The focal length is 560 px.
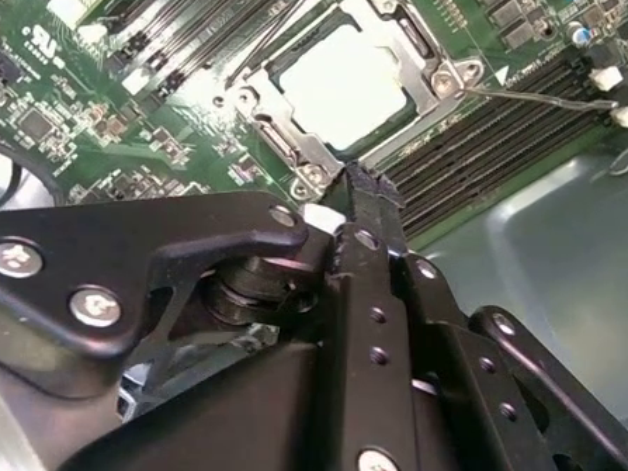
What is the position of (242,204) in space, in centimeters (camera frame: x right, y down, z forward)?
(-1.4, -0.6, 10.8)

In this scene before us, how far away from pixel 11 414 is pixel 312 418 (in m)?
0.036

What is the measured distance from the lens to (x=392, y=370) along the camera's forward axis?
8.1cm

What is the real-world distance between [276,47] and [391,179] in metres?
0.078

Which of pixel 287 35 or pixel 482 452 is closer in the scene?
pixel 482 452

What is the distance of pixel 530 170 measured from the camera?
254mm

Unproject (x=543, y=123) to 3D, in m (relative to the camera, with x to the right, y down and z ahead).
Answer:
(0.099, -0.049, 0.238)

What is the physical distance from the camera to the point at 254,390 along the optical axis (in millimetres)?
75

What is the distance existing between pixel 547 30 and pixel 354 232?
0.152 metres

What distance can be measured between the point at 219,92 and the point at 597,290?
17.0cm

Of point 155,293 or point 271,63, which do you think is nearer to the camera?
point 155,293

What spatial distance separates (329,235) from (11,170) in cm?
21.2

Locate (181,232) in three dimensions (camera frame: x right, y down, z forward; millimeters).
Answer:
(-22, 0, 92)

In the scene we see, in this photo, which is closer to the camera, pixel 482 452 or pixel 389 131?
pixel 482 452

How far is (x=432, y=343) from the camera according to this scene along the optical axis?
0.328 ft

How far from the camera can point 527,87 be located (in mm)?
231

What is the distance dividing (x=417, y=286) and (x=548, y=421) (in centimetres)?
3.6

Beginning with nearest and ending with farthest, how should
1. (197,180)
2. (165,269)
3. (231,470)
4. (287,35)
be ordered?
(231,470) → (165,269) → (287,35) → (197,180)

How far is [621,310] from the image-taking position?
186 millimetres

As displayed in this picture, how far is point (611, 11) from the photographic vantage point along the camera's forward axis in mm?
216

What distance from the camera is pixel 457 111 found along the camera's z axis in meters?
0.242

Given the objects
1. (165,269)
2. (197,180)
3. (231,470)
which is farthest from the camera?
(197,180)

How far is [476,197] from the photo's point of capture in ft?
0.857
